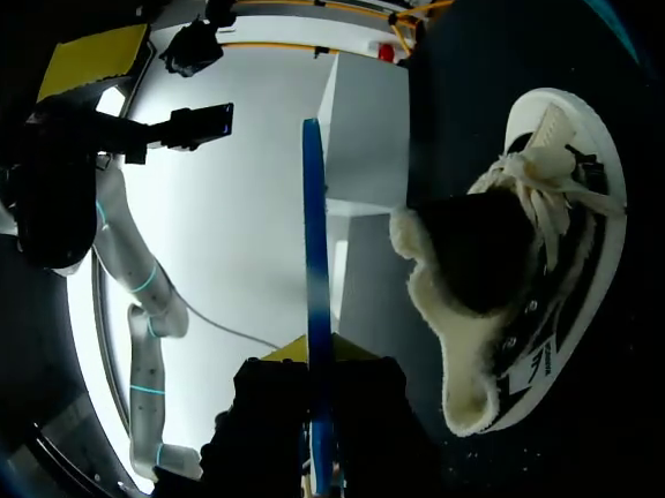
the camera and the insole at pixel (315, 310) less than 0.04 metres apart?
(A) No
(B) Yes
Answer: (A) No
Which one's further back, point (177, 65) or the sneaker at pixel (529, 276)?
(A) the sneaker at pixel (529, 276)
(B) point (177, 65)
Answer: (B) point (177, 65)
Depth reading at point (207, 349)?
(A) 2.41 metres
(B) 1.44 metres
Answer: (B) 1.44 metres
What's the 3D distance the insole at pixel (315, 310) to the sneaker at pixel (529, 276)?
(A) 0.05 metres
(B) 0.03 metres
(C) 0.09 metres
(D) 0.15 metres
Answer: (C) 0.09 metres
